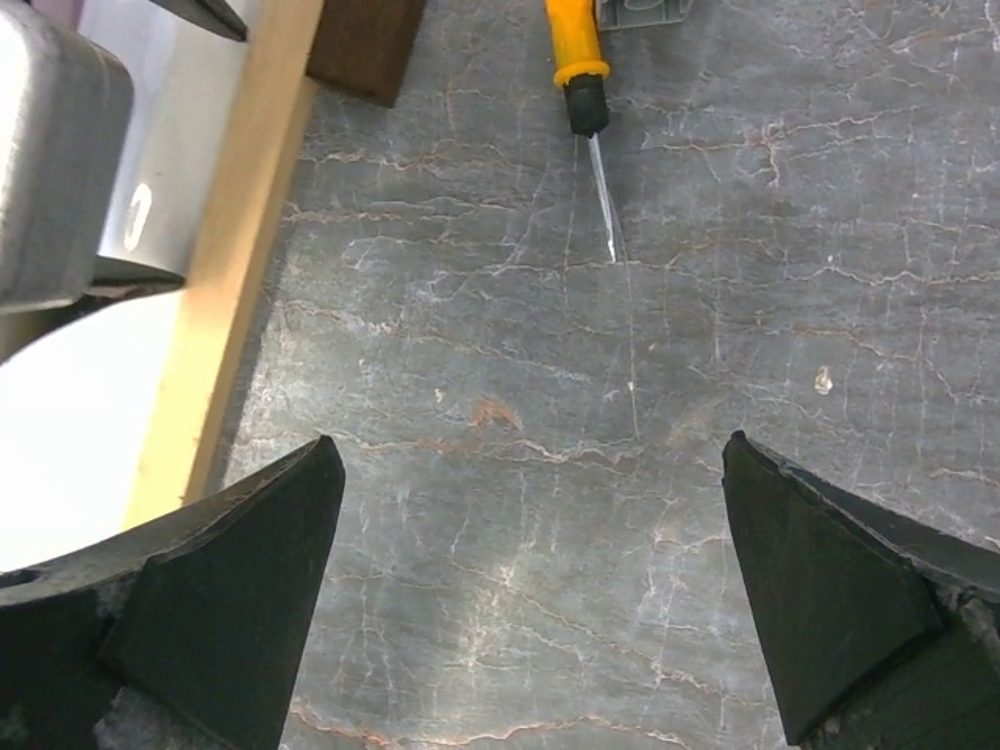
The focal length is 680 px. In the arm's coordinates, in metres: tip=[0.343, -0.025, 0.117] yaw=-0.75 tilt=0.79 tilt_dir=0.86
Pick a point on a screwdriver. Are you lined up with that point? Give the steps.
Screwdriver: at (580, 66)
Spot straight below the gripper: (546, 392)
Gap right in the picture: about 0.012 m
Gap up in the picture: about 0.113 m
Picture right, in the arm's axes = (cos(yaw), sin(yaw)) = (cos(-0.75), sin(-0.75)) = (0.732, -0.682)
Picture up, in the arm's axes = (-sin(yaw), cos(yaw)) = (0.682, 0.732)
Move = gap right * picture right + gap up * picture up = 0.012 * (0.732, -0.682) + 0.113 * (0.682, 0.732) = (0.086, 0.075) m
New position = tip + move = (0.343, -0.025) + (0.086, 0.075) = (0.429, 0.050) m
Distance to move = sqrt(0.086^2 + 0.075^2) = 0.114 m
Lined up (within 0.02 m)? 0.114 >= 0.02, so no
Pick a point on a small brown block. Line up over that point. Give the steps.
Small brown block: at (386, 38)
Spot straight below the gripper: (546, 392)
Gap right in the picture: about -0.055 m
Gap up in the picture: about 0.126 m
Picture right, in the arm's axes = (cos(yaw), sin(yaw)) = (cos(-0.75), sin(-0.75)) = (0.732, -0.682)
Picture up, in the arm's axes = (-sin(yaw), cos(yaw)) = (0.682, 0.732)
Move = gap right * picture right + gap up * picture up = -0.055 * (0.732, -0.682) + 0.126 * (0.682, 0.732) = (0.046, 0.130) m
New position = tip + move = (0.343, -0.025) + (0.046, 0.130) = (0.389, 0.105) m
Distance to move = sqrt(0.046^2 + 0.130^2) = 0.138 m
Already lined up (within 0.02 m)? 0.138 >= 0.02, so no
